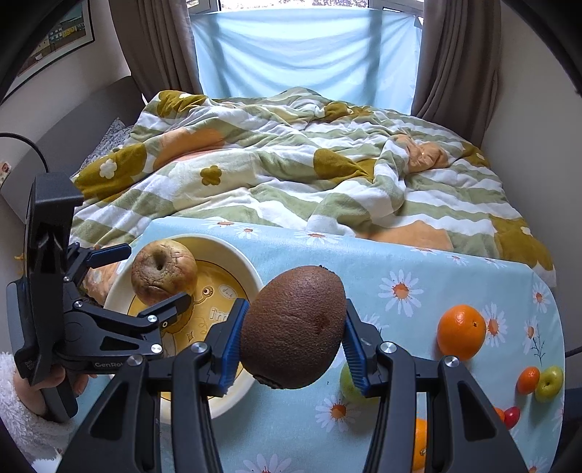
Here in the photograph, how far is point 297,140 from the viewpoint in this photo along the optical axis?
2.090ft

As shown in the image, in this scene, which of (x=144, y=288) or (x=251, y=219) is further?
(x=251, y=219)

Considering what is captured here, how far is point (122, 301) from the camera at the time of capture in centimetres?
20.6

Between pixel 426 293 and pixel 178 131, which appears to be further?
pixel 178 131

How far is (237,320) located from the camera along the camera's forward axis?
0.099 metres

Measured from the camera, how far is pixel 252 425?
155mm

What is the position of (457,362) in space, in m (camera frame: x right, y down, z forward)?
(0.064, 0.044, 0.060)

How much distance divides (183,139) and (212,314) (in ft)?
2.192

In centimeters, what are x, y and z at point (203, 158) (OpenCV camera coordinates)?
(-27.1, -27.9, 61.1)

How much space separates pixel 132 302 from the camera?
217 mm

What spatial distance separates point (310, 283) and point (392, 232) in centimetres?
43.1

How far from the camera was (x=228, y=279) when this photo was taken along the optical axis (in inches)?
9.09

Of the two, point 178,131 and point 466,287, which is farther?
point 178,131

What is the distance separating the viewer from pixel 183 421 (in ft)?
0.139

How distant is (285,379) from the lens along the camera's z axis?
0.085m

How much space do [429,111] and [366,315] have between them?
1.262 m

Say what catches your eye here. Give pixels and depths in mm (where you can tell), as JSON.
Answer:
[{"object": "blue daisy-print cloth", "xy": [418, 262], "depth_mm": 238}, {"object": "red fruit", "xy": [512, 417]}, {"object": "plate", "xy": [233, 255], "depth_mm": 217}, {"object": "green fruit", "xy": [549, 378]}, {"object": "apple", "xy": [164, 271], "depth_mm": 177}, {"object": "striped quilt", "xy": [291, 175], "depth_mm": 601}]

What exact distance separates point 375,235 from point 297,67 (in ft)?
3.757
